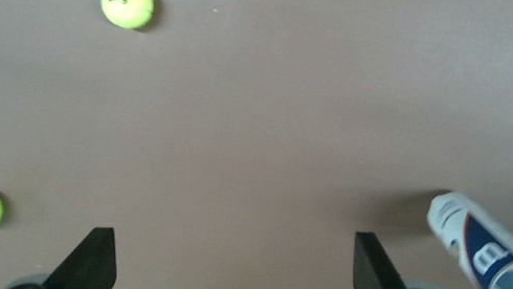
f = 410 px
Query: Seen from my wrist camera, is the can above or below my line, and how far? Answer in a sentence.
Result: Aligning the fingers with the can, as seen in the wrist camera, takes a vertical move of 5.6 inches down.
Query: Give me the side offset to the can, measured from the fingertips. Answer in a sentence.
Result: For the fingers to line up with the can, the hand should shift 10.8 inches right.
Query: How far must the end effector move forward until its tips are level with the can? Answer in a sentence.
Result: The fingertips would draw even with the can after a forward move of 10.7 inches.
